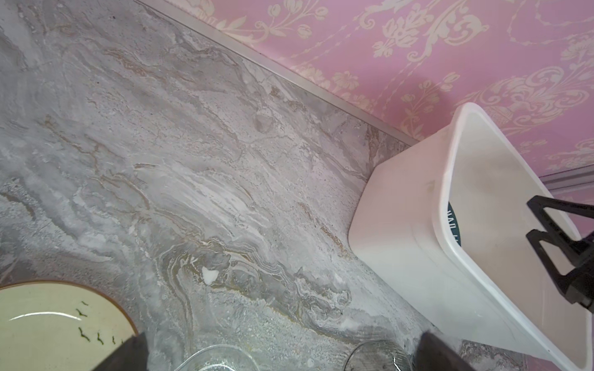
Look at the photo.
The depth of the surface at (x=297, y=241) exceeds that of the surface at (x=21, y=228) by 156 millimeters.
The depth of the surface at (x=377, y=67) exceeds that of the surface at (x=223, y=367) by 170 millimeters.
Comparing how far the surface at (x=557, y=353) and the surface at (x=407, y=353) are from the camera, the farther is the surface at (x=407, y=353).
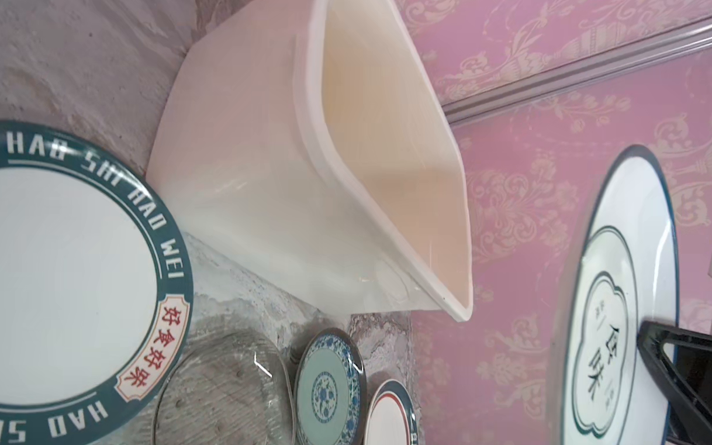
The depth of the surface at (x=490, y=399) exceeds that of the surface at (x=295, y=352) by 271 millimeters.
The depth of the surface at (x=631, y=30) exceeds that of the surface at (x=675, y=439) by 411 millimeters.
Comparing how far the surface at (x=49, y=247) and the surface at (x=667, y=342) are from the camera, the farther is the surface at (x=49, y=247).
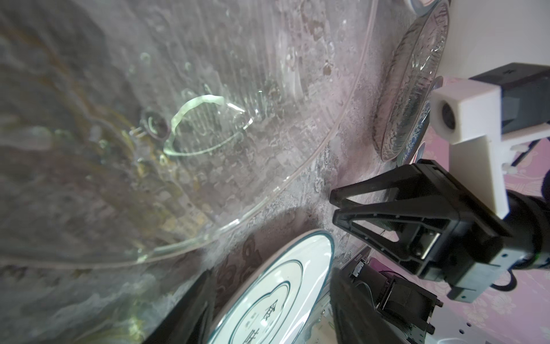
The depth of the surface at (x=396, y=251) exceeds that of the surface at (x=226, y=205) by 62 millimeters.
